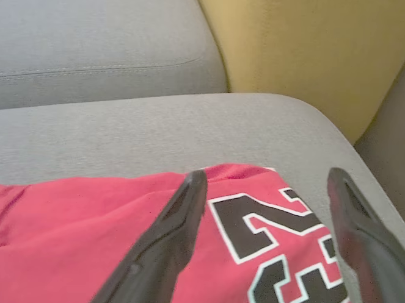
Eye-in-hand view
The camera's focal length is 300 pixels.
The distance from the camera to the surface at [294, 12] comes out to 38.4 cm.
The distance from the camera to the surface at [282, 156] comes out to 31.3 cm.
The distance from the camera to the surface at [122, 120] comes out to 35.2 cm.
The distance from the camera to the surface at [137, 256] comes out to 7.5 cm.
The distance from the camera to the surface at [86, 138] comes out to 32.8 cm.
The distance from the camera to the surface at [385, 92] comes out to 49.7 cm.
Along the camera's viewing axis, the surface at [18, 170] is 29.1 cm out.
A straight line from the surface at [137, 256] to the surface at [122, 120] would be 29.2 cm long.
